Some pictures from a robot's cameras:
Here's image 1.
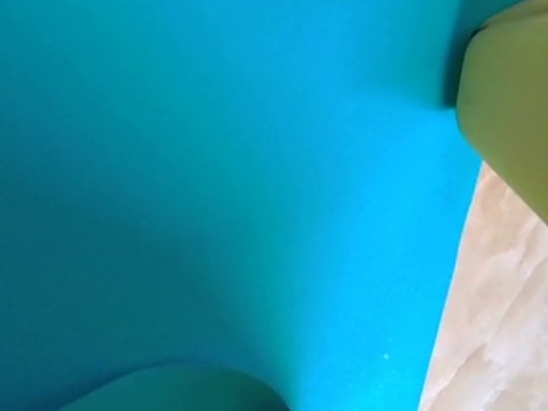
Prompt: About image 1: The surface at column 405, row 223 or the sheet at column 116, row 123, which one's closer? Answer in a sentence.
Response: When the sheet at column 116, row 123 and the surface at column 405, row 223 are compared by distance to the camera, the closer is the sheet at column 116, row 123.

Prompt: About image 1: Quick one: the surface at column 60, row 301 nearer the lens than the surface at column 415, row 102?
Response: yes

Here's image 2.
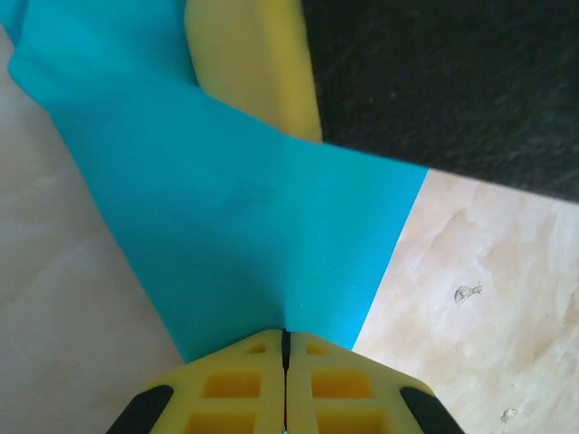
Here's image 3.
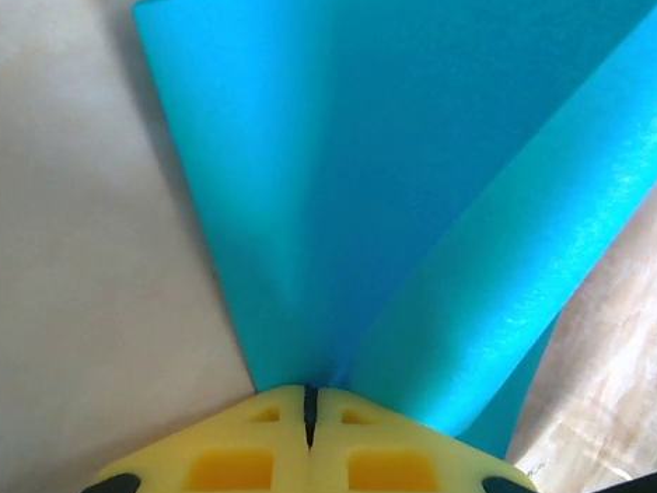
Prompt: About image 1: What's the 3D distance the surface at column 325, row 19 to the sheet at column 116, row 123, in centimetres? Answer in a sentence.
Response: Taking depth into account, the surface at column 325, row 19 and the sheet at column 116, row 123 are 2.8 centimetres apart.

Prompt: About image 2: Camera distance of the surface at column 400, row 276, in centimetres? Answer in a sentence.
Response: The depth of the surface at column 400, row 276 is 11.1 centimetres.

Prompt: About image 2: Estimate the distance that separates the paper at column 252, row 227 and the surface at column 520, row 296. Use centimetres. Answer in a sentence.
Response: The 3D distance between the paper at column 252, row 227 and the surface at column 520, row 296 comes to 12.0 centimetres.

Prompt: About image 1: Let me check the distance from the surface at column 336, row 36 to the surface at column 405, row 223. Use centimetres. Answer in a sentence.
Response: The surface at column 336, row 36 and the surface at column 405, row 223 are 3.4 centimetres apart.

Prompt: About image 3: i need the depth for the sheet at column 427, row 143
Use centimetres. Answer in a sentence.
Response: From where the picture was taken, the sheet at column 427, row 143 is about 7.1 centimetres away.

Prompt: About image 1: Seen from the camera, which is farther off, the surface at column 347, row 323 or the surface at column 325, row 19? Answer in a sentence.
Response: Ranking the surface at column 347, row 323 and the surface at column 325, row 19 by depth, the farther comes out as the surface at column 347, row 323.

